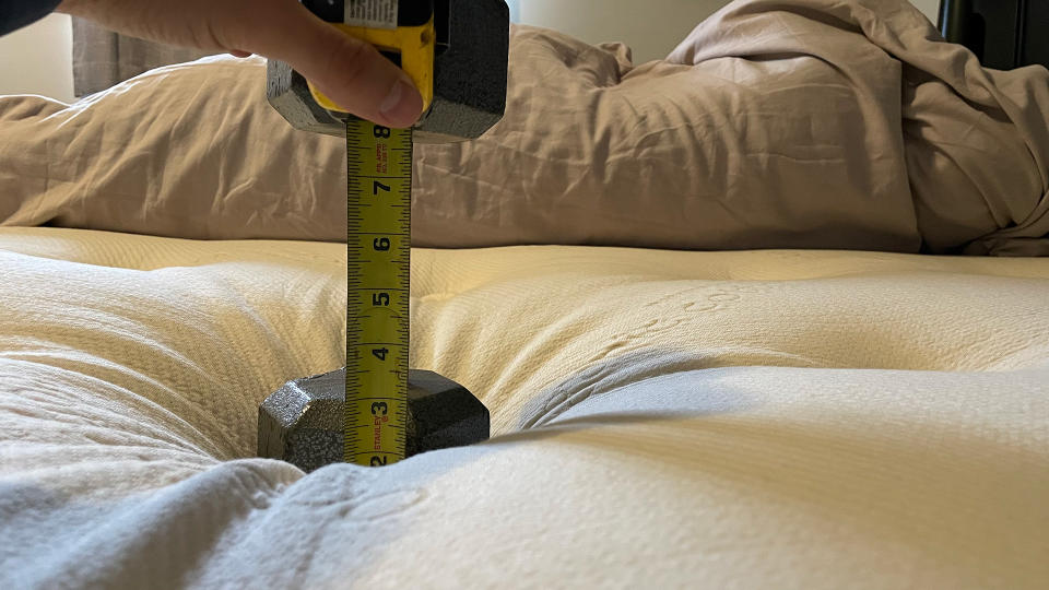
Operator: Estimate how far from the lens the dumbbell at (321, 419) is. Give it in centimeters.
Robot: approx. 53.5 centimetres
